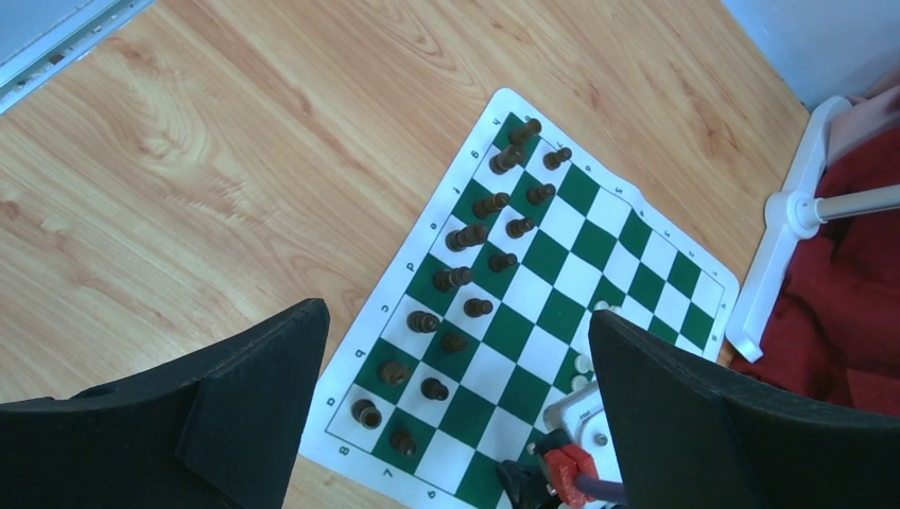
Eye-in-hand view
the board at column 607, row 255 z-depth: 424 millimetres
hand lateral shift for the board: right by 136 millimetres
